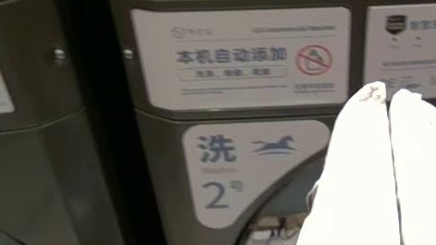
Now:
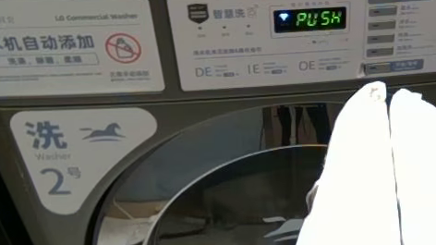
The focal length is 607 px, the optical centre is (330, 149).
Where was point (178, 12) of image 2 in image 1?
[376, 23]
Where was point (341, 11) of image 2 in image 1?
out of view
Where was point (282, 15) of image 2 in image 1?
out of view
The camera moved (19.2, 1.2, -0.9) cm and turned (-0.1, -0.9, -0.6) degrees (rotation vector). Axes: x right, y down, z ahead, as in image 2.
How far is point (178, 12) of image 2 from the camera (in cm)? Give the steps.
Match in image 1: (376, 23)
Lens distortion: small
Without the rotation = (376, 23) rotated by (0.1, 0.9, 0.6) degrees = (387, 22)
Shift in x = 387 - 178 = 209 px
Pixels from centre = 387 - 330 = 57 px
Depth = (focal length * move right - pixels from centre * move ahead) / shift = (607 * 19.2 - 57 * (-0.9)) / 209 = (11654.4 - (-51.3)) / 209 = 11705.7 / 209 = 56.0 cm
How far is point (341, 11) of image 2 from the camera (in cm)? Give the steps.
Match in image 1: out of view, so can't triangulate
Depth ~ 58.2 cm
